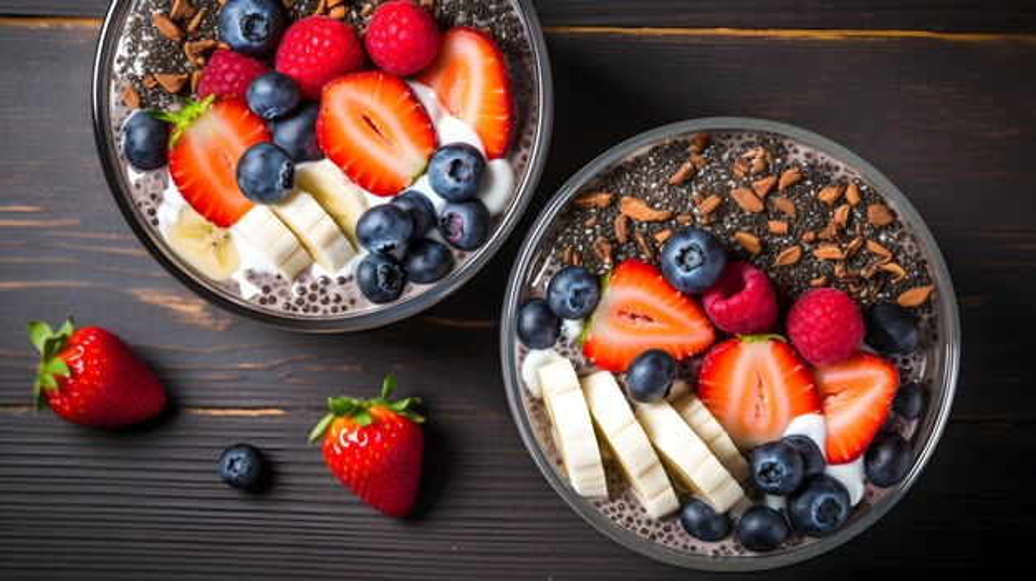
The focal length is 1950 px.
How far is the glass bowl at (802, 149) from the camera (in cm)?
63.2
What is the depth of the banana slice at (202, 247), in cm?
63.0
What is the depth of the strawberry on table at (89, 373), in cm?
66.0
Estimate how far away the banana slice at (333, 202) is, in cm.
62.0
